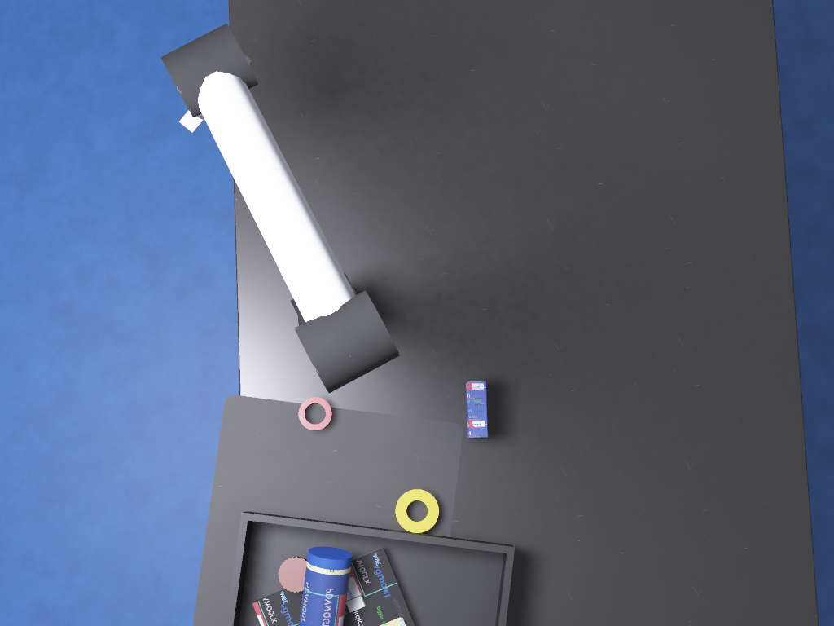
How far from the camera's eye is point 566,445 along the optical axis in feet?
7.167

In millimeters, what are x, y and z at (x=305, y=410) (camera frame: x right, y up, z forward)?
(-168, -146, 2173)

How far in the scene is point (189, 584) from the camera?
2.996 m

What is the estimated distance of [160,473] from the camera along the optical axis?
302.3 centimetres

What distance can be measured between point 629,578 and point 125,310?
1359 millimetres

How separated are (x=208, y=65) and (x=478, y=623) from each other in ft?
3.067

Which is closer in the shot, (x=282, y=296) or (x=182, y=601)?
(x=282, y=296)

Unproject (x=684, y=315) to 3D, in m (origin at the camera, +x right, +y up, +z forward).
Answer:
(0.409, -0.003, 2.207)

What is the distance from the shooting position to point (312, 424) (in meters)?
2.170

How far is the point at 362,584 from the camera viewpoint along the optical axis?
84.23 inches

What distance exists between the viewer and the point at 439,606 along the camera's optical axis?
215.4 cm

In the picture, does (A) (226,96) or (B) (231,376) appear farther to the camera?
(B) (231,376)

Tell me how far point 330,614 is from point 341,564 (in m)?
0.074

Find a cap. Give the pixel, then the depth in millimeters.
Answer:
(293, 574), 2124 millimeters

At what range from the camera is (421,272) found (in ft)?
7.271

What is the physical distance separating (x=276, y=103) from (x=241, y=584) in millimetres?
736

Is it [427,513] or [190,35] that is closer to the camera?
[427,513]

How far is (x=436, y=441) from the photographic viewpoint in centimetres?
218.6
